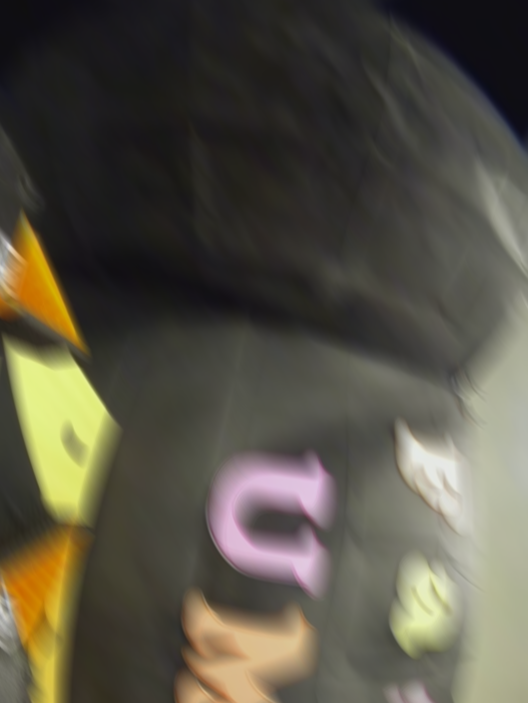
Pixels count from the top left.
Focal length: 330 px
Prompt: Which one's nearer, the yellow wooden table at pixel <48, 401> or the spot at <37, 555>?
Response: The spot at <37, 555>.

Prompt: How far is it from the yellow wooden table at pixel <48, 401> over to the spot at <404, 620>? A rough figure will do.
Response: ~1.02m.

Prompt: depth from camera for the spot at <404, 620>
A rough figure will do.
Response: ~0.50m.

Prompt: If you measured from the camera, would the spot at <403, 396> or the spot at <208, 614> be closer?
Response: The spot at <208, 614>.

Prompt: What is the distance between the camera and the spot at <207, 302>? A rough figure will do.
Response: ~0.92m.

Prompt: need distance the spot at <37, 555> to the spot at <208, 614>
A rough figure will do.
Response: ~0.62m.

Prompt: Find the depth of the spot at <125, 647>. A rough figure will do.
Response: ~0.38m.

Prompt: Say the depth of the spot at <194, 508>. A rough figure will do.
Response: ~0.62m.

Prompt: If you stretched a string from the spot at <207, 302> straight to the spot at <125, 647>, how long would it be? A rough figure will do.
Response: ~0.93m.

